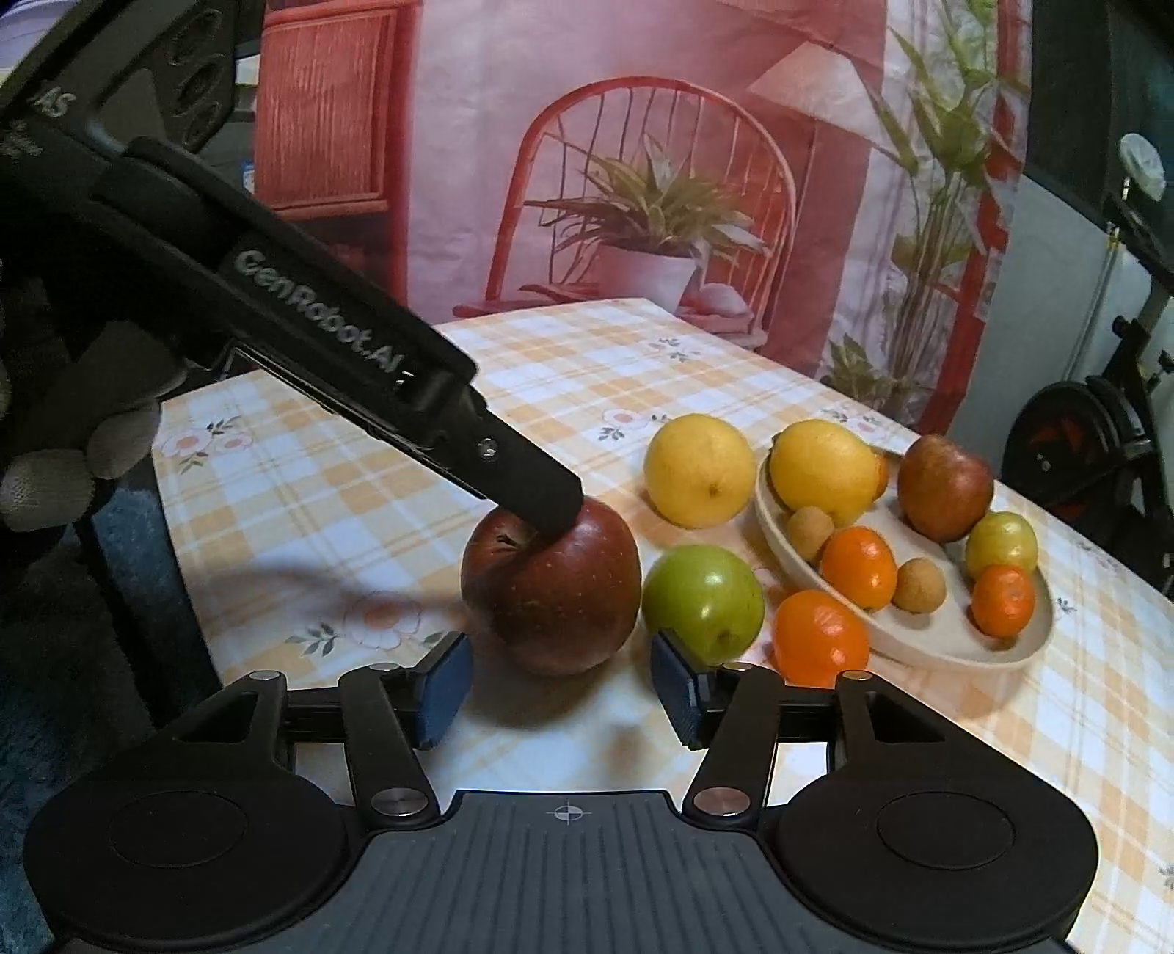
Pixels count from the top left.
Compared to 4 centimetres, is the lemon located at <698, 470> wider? yes
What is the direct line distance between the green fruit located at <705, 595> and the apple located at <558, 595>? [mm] They're about 45 millimetres apart.
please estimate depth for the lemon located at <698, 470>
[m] The lemon located at <698, 470> sits about 0.244 metres away.
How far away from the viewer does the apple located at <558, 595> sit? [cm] Around 15.0 centimetres.
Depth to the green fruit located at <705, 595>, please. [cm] That's 15.9 centimetres.
